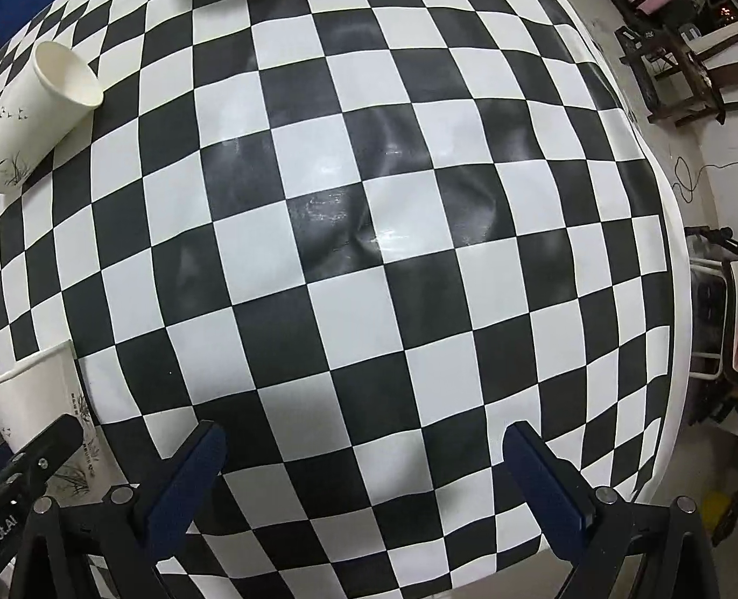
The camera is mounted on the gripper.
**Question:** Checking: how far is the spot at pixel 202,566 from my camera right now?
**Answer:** In this image, the depth of the spot at pixel 202,566 is roughly 0.111 m.

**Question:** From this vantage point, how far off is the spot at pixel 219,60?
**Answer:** From the viewpoint of this photo, the spot at pixel 219,60 is 0.105 m away.

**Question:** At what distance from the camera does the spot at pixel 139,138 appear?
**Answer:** In this image, the depth of the spot at pixel 139,138 is roughly 0.102 m.

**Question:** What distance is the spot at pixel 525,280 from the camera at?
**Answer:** The camera sees the spot at pixel 525,280 at a depth of 0.126 m.

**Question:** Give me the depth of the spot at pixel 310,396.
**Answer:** Measured from the camera, the spot at pixel 310,396 is 0.116 m away.

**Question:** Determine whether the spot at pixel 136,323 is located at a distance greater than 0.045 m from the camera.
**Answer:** Yes

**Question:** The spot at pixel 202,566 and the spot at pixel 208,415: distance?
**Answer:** The distance of the spot at pixel 202,566 from the spot at pixel 208,415 is about 0.093 m.

